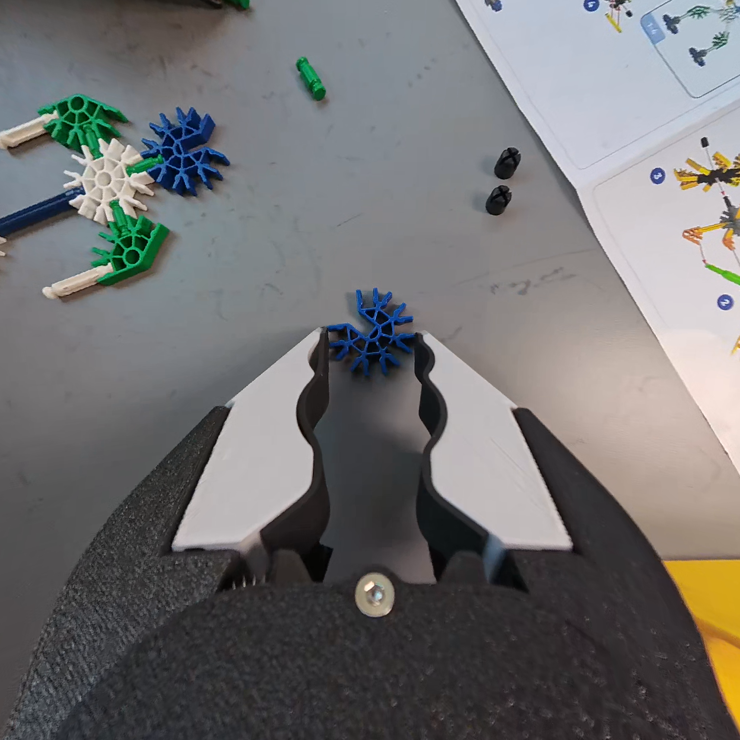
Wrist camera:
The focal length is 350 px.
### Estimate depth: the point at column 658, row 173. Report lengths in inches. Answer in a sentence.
It's about 6.0 inches away.

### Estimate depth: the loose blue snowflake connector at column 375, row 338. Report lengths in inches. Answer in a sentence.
It's about 5.9 inches away.

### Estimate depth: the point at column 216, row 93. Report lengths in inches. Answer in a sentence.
It's about 6.5 inches away.

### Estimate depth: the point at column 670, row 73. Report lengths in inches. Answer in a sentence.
It's about 6.1 inches away.

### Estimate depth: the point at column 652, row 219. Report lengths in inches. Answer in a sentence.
It's about 6.0 inches away.

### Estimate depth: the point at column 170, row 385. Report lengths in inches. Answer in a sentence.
It's about 6.3 inches away.

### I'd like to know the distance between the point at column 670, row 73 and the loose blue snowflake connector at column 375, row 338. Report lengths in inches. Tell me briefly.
About 7.0 inches, straight-line.

